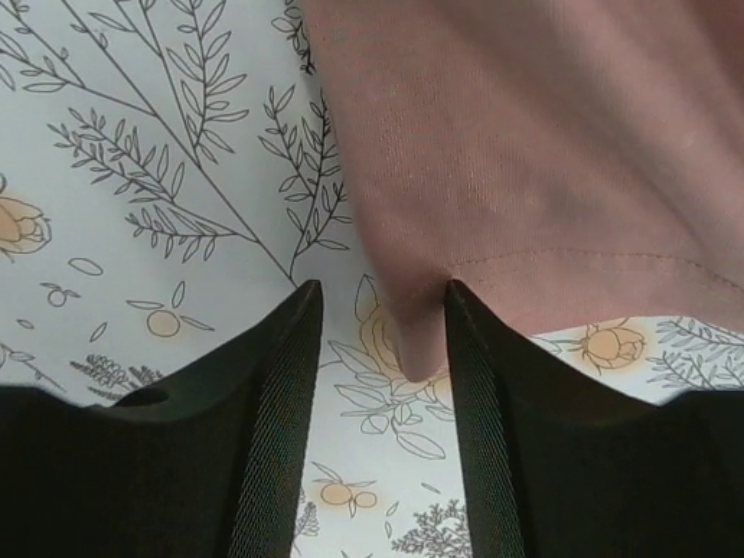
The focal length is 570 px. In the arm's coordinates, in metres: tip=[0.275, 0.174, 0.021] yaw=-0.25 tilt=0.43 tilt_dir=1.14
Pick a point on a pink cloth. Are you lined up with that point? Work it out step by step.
Pink cloth: pixel (583, 64)
Spot straight below the gripper: (380, 285)
Offset right in the picture ≈ 0.043 m
Offset up in the picture ≈ 0.059 m
Picture right, in the arm's axes = (cos(yaw), sin(yaw)) = (cos(-0.25), sin(-0.25)) = (0.969, -0.247)
Picture up, in the arm's axes = (-sin(yaw), cos(yaw)) = (0.247, 0.969)
Move = offset right × picture right + offset up × picture up = 0.043 × (0.969, -0.247) + 0.059 × (0.247, 0.969) = (0.056, 0.047) m
Target = tip + move = (0.275, 0.174) + (0.056, 0.047) = (0.331, 0.221) m
Distance to move = √(0.056² + 0.047²) = 0.073 m
Lined up (within 0.02 m)? 0.073 ≥ 0.02, so no
